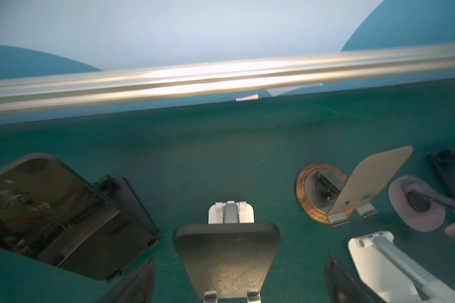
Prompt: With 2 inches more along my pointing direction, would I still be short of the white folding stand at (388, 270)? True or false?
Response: True.

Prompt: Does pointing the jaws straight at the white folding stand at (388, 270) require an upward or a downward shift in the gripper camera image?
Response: Down, in the camera frame.

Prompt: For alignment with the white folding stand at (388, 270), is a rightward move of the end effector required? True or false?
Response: True.

